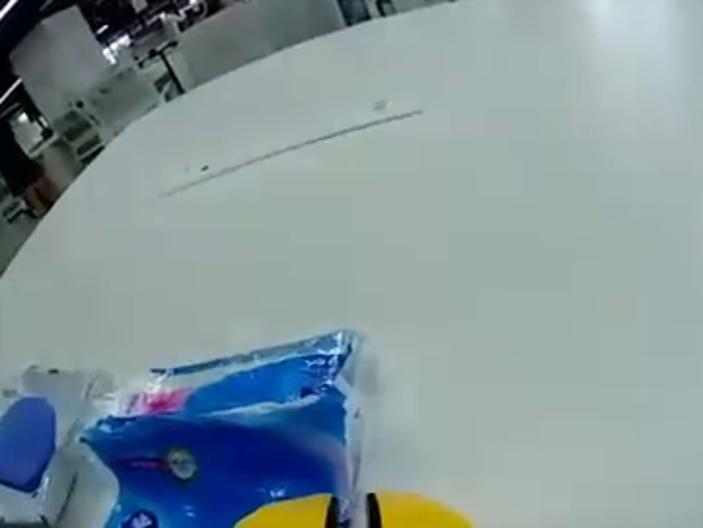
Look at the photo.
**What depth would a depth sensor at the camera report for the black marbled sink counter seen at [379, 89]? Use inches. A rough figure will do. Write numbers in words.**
Not in the image.

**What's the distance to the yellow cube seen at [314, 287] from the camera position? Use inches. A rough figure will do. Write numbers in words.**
Not in this picture.

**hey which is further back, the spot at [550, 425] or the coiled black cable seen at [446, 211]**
Not in this picture.

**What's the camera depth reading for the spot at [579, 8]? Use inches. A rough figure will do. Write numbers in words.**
Twenty-four inches.

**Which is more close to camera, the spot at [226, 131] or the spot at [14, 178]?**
The spot at [226, 131].

